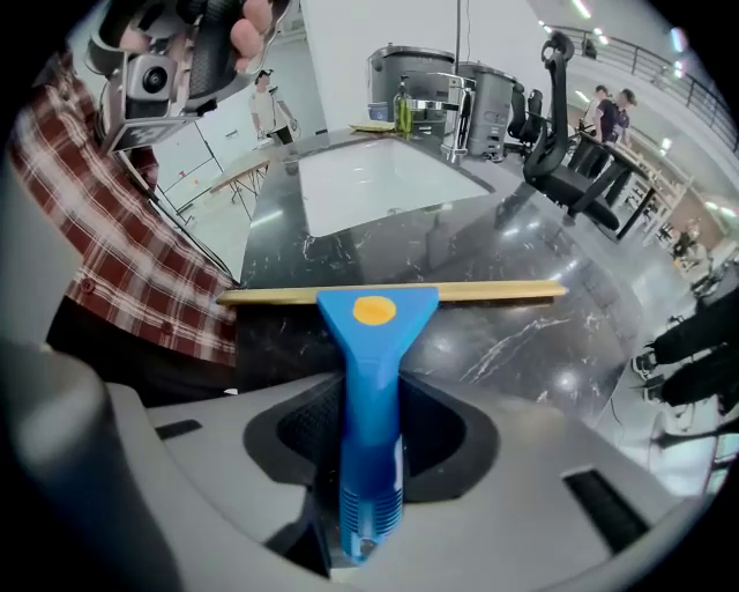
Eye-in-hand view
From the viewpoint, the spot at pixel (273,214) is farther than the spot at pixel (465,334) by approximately 0.113 m.
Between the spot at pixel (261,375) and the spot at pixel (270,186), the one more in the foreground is the spot at pixel (261,375).
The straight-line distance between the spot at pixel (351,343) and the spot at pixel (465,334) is 0.089 m.
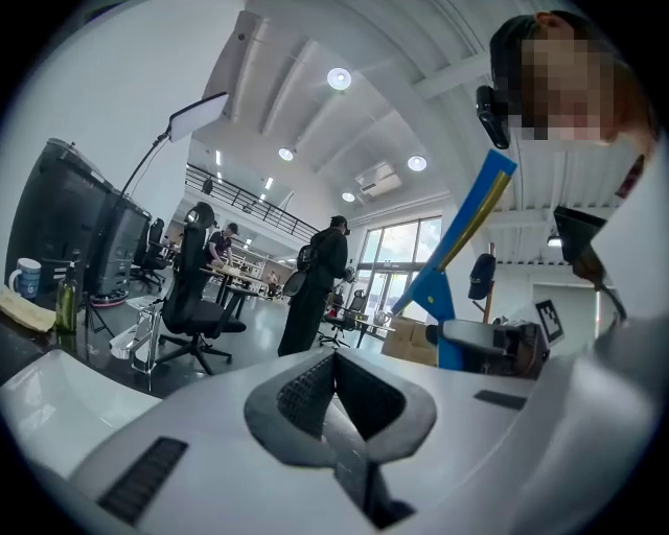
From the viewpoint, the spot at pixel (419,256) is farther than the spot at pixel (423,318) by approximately 0.839 m.
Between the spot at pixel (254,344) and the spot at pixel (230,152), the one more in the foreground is the spot at pixel (254,344).
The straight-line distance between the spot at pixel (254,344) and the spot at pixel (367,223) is 6.212 m.
